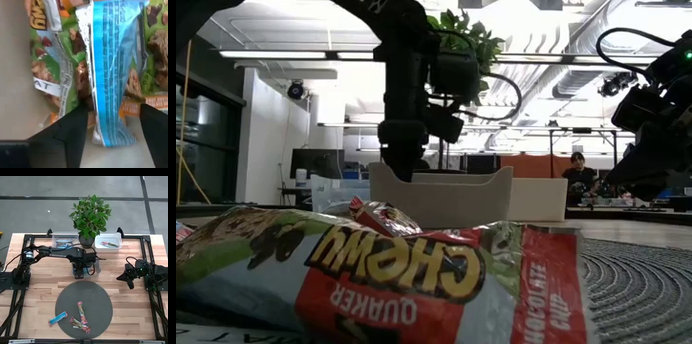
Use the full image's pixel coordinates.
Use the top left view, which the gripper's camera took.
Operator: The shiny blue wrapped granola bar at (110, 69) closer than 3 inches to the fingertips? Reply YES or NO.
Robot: YES.
